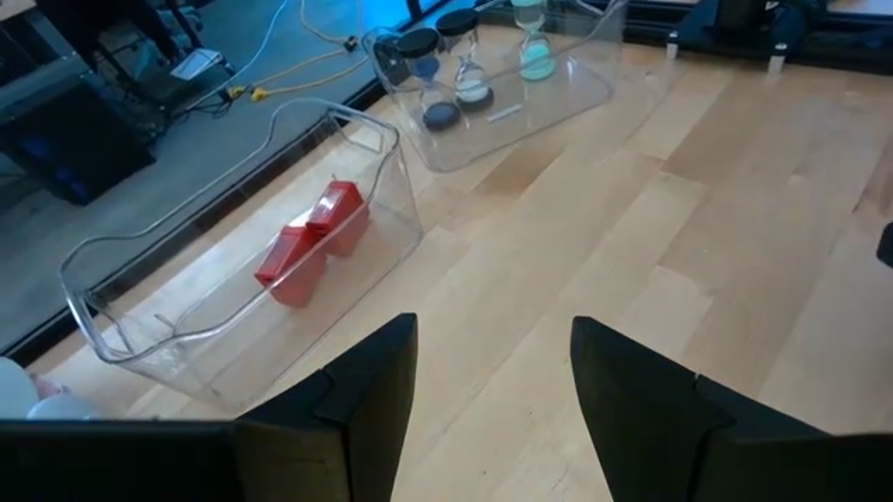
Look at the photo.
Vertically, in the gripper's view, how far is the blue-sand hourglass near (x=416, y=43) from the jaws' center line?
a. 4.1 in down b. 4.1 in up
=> b.
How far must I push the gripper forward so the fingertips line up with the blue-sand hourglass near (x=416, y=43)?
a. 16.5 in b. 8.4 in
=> a.
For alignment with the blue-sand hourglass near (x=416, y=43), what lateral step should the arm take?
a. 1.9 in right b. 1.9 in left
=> b.
